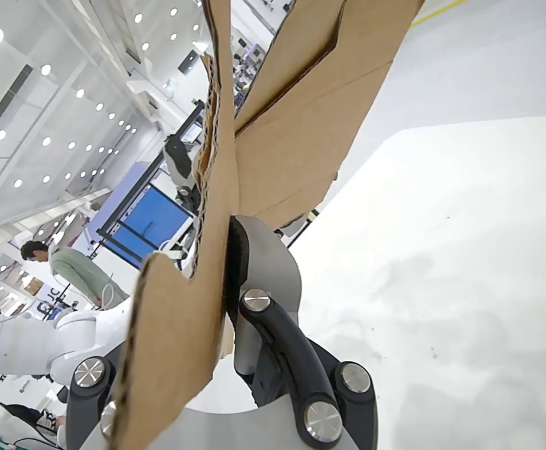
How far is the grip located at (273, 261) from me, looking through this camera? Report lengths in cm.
That's 9.9cm.
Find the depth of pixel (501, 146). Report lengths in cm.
43.3cm or so.
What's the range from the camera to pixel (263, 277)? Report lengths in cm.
9.6cm or so.
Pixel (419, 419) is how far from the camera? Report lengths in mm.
Its depth is about 284mm.
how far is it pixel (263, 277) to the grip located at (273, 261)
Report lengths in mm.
Estimated: 7mm.
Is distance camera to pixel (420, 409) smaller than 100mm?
no
